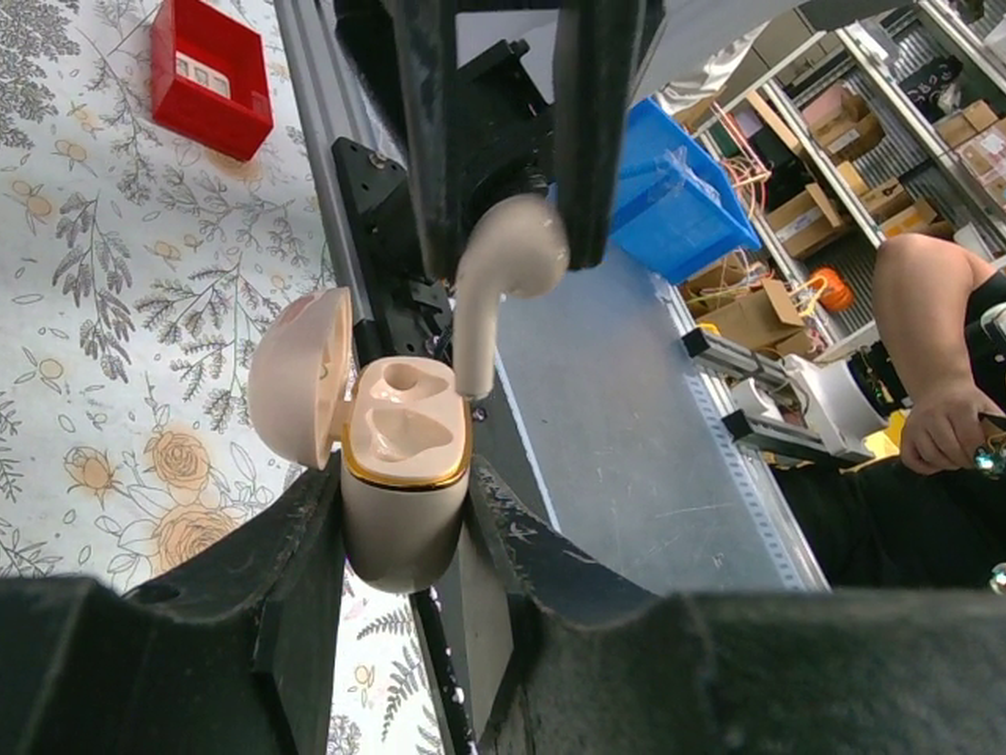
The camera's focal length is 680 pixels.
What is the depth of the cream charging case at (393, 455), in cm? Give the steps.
Actual size ~ 5.1 cm
Edge pixels: (288, 307), (456, 545)
Size in pixels = sqrt((456 - 288)**2 + (545 - 307)**2) = 291 px
Distance from the camera = focal length * actual size / size in pixels = 680 * 5.1 / 291 = 11.9 cm
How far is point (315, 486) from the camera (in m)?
0.118
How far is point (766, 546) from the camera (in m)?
0.662
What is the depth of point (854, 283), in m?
3.465
